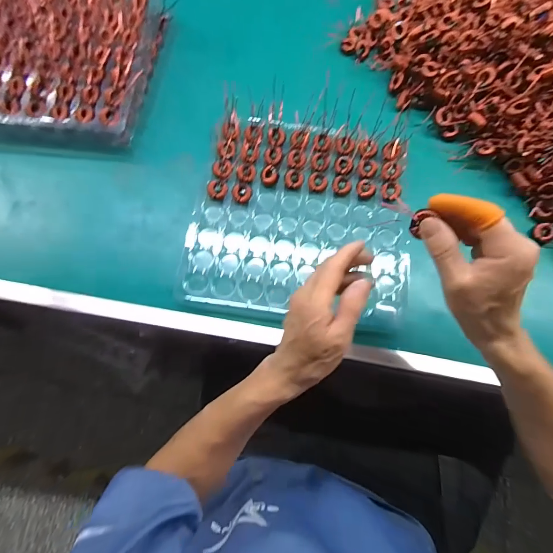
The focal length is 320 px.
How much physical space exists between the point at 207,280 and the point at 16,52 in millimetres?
428

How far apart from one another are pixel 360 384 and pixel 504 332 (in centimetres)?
37.3

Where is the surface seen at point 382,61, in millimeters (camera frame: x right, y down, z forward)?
(174, -354, 526)

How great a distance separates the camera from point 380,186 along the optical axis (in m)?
0.451

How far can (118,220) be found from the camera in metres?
0.444

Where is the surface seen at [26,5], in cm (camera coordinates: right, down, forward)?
(-36.6, -39.8, 47.0)

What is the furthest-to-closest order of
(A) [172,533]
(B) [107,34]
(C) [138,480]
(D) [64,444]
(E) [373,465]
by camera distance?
(D) [64,444], (E) [373,465], (B) [107,34], (C) [138,480], (A) [172,533]

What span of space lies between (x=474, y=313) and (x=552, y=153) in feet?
1.066

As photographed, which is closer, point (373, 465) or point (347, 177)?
point (347, 177)

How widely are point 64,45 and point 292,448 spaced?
2.422ft

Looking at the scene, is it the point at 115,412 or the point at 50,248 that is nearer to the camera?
the point at 50,248

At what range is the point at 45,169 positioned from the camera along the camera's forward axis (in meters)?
0.459

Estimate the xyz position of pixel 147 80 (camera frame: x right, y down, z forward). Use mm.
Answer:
(-198, -302, 494)

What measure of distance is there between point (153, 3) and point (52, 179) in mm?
324

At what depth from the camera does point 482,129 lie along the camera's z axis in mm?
466

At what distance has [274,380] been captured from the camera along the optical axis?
30.2 cm

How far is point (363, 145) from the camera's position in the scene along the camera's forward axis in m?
0.460

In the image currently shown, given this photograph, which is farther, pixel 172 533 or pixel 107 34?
pixel 107 34

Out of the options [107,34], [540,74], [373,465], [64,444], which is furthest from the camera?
[64,444]

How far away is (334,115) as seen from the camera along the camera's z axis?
0.465 meters

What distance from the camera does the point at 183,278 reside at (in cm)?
39.5

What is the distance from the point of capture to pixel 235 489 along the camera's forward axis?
1.349 feet

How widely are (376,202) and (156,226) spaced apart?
12.12 inches
